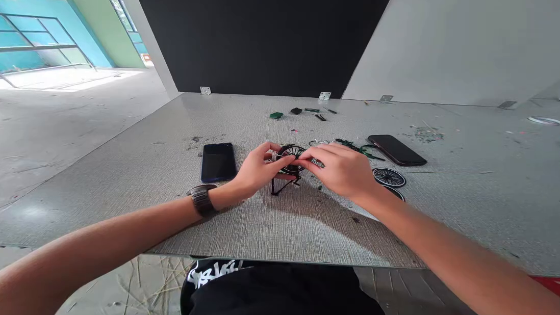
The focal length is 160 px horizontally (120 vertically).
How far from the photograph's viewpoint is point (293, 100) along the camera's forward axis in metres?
0.76

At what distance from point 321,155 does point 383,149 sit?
1.000ft

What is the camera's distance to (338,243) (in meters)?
0.24

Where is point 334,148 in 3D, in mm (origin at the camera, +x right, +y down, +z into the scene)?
(82, -18, 253)

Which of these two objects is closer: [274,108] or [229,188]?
[229,188]

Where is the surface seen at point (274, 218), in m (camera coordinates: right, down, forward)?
(-0.010, 0.136, 0.262)

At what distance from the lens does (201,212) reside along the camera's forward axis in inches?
8.45

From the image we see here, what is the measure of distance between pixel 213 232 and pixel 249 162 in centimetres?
15.5

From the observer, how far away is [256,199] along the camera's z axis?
0.29m

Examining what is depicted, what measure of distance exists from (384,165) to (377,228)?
0.21 metres

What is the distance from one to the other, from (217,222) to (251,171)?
0.13 meters

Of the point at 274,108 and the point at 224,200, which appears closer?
the point at 224,200

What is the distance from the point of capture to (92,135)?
1.43 m

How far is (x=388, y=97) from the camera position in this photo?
2.688 ft

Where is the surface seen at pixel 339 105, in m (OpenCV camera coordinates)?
(0.256, -0.302, 0.738)

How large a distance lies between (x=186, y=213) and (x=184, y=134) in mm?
347

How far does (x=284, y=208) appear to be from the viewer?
28.1 cm

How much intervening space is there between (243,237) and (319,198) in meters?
0.16

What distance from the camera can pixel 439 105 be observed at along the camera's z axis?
0.84 m

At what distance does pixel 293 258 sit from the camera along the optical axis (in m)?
0.22
